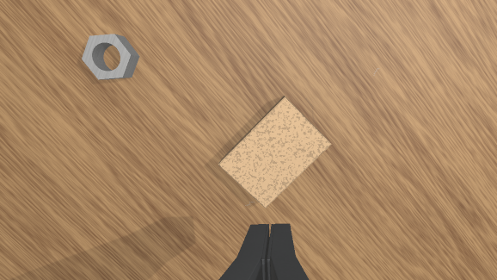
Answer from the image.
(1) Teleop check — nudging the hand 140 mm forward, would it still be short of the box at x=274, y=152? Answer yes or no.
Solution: no
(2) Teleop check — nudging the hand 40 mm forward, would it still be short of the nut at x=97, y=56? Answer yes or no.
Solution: yes
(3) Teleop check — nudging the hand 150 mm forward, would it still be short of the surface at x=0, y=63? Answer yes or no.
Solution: no
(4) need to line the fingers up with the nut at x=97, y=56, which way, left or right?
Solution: left
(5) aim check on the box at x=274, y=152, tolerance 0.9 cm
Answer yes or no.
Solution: no
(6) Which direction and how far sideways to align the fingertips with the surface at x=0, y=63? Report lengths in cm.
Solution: left 17.6 cm
